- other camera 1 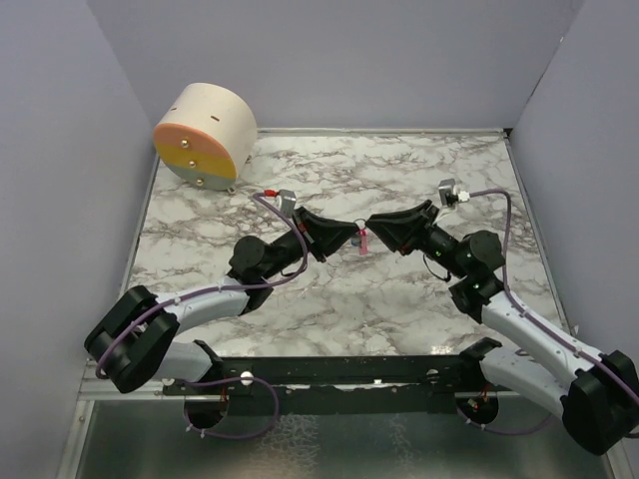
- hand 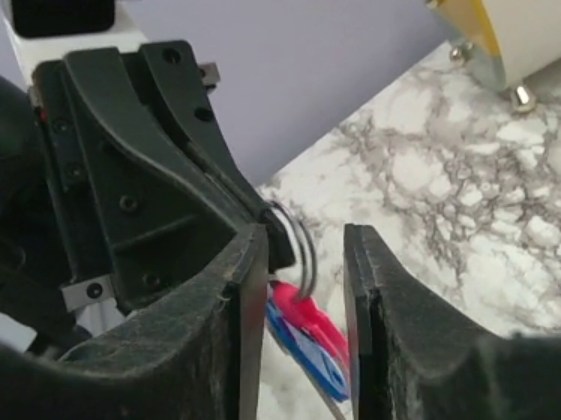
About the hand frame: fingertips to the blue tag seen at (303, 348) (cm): 4.0
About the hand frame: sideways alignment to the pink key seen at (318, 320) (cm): right: 0.3
